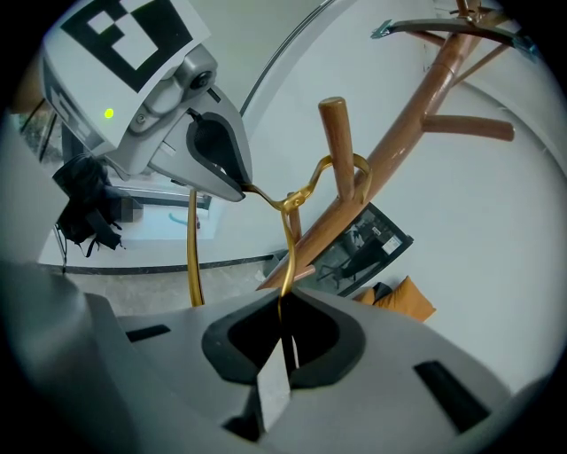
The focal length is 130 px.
**Question:** Can you tell how far the spot at pixel (x=395, y=221) is from the camera? Give it in cm.
**Answer:** 91.9

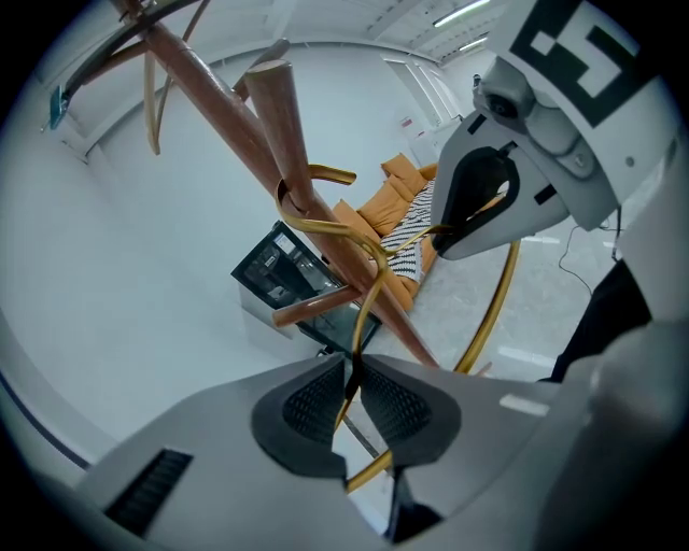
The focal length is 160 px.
**Question:** Can you tell how far the spot at pixel (x=381, y=339) is from the camera? Give it in cm.
**Answer:** 121.6

